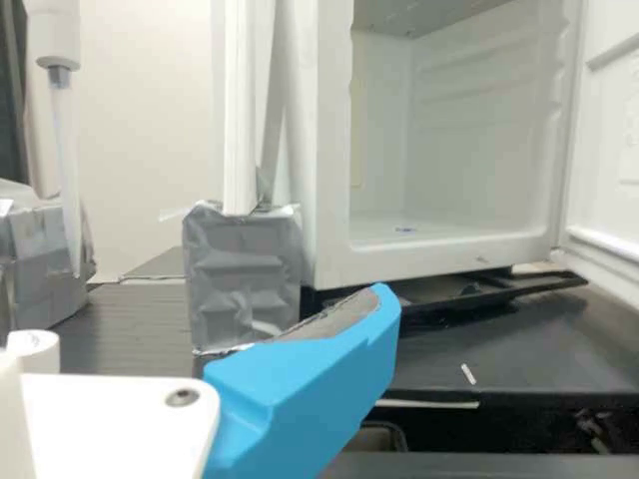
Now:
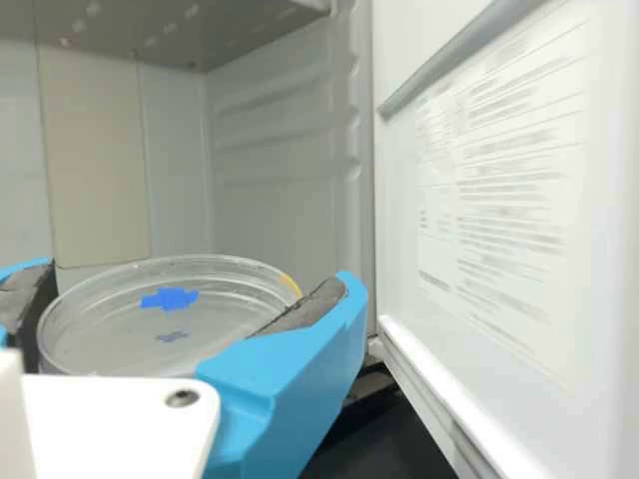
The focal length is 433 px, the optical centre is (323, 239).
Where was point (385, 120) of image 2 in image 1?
[592, 71]
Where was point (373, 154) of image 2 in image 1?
[574, 99]
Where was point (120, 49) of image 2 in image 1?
[360, 24]
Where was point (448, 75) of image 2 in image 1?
out of view
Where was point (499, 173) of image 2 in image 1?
out of view
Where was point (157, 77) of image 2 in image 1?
[377, 44]
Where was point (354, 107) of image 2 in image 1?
[560, 62]
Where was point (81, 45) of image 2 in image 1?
hidden
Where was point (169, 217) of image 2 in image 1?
[375, 156]
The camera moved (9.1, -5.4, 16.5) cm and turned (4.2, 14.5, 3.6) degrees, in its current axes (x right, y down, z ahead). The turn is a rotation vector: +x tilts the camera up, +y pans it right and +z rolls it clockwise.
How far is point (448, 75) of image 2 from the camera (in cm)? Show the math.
Match in image 1: out of view, so can't triangulate
Estimated depth ≈ 23.9 cm
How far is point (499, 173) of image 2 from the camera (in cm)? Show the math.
Match in image 1: out of view, so can't triangulate
Estimated depth ≈ 18.8 cm
